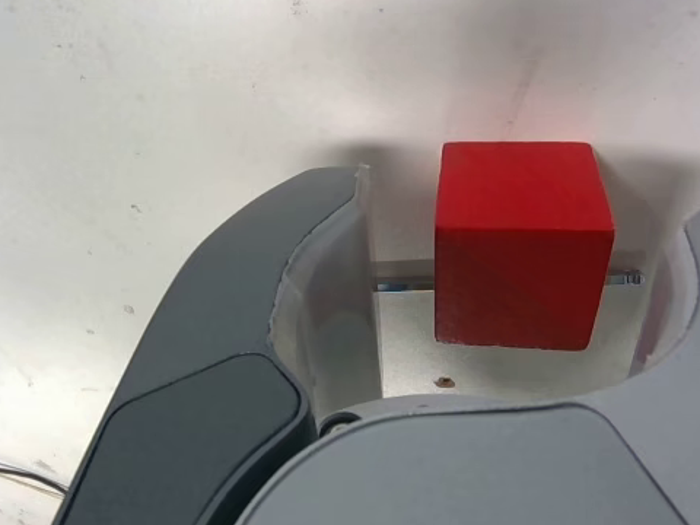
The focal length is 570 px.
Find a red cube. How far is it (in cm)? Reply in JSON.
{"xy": [522, 223], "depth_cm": 12.5}
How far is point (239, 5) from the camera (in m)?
0.144
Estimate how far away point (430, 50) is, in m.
0.144
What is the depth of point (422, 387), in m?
0.226
